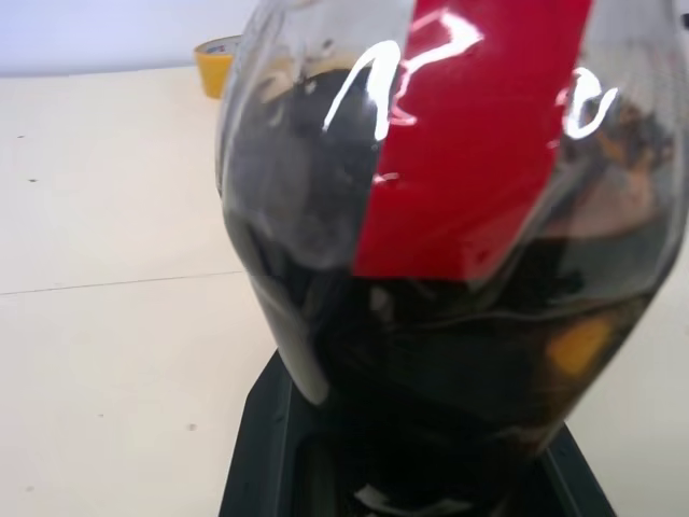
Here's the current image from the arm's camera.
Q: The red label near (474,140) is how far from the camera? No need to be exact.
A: It's roughly 9 cm from the lens.
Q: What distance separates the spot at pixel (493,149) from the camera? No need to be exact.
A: 9 cm from the camera.
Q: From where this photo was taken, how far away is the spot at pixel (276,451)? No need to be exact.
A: Approximately 6 cm.
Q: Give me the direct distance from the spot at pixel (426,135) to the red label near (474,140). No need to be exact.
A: They're about 1 cm apart.
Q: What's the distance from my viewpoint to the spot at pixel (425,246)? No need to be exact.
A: The spot at pixel (425,246) sits about 8 cm away.
